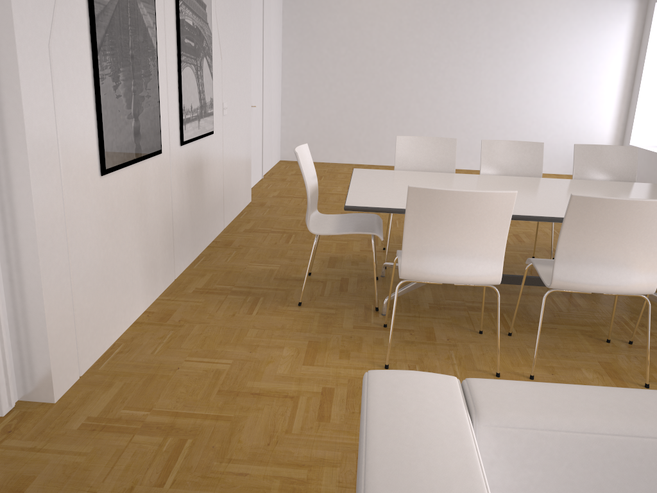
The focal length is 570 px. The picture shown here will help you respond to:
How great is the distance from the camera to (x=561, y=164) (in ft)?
28.5

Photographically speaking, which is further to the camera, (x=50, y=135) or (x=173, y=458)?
(x=50, y=135)

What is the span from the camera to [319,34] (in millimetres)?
8463

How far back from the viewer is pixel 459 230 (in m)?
2.57

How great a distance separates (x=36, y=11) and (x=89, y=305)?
129 centimetres

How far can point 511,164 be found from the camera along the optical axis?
441cm

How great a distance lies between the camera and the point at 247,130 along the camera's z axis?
5820 mm

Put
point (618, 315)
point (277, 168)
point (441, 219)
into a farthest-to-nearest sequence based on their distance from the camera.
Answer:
1. point (277, 168)
2. point (618, 315)
3. point (441, 219)

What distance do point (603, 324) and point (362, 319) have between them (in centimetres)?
145

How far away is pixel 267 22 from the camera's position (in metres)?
7.37

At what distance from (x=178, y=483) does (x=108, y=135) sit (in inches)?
63.7

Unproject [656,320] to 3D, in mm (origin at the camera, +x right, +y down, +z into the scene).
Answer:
(2019, 525, 3499)

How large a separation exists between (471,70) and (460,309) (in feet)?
19.1

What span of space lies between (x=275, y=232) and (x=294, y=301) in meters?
1.56

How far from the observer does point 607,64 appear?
27.1ft

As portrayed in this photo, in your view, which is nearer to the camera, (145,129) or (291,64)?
(145,129)

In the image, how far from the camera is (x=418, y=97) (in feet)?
28.2

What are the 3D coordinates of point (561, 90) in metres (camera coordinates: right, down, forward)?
(3.44, -2.13, 8.40)

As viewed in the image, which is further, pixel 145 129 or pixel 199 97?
pixel 199 97

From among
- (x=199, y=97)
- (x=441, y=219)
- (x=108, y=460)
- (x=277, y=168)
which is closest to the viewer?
(x=108, y=460)

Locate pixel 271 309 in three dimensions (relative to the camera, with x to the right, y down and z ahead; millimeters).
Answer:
(-347, 450, 3439)

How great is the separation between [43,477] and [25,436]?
280 mm

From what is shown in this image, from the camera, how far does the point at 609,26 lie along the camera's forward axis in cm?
811
